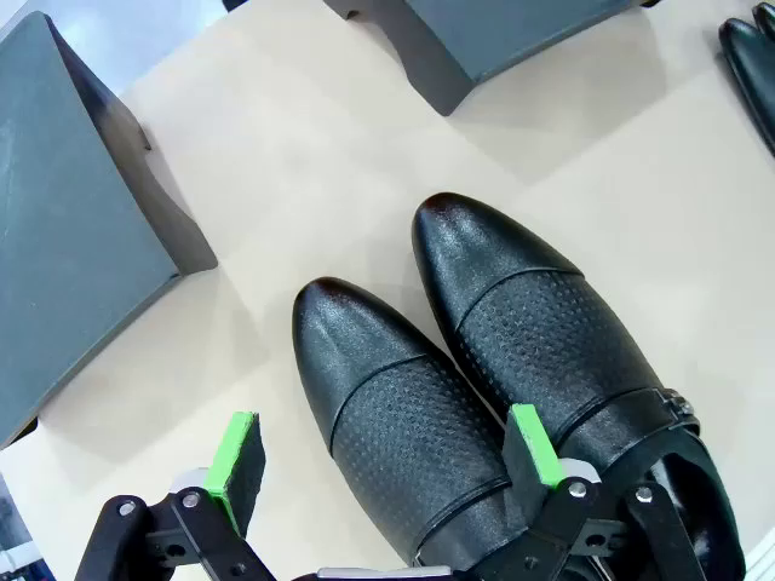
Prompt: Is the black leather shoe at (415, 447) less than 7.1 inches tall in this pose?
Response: Yep.

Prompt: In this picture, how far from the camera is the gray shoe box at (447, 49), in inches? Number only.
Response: 8.0

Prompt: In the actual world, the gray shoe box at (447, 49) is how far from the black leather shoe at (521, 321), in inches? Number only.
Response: 5.7

